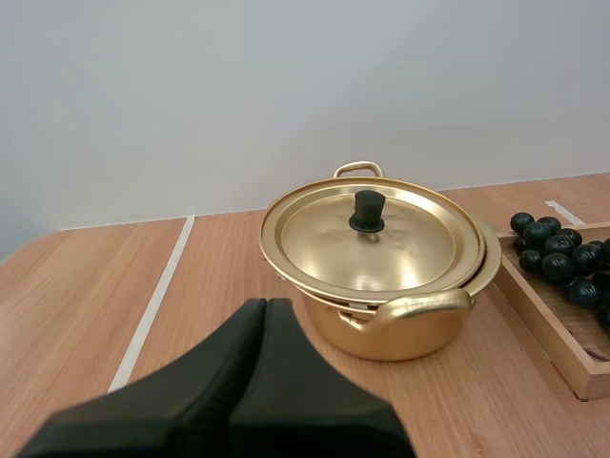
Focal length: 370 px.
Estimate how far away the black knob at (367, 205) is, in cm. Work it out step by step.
Real size ~ 3.3 cm
Opposite edges: (366, 233), (368, 190)
Apparent size = sqrt((368 - 366)**2 + (233 - 190)**2) = 43 px
Depth = focal length * real size / apparent size = 370 * 3.3 / 43 = 28.4 cm
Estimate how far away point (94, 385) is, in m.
0.277
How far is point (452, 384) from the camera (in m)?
0.253
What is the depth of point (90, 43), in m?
0.388
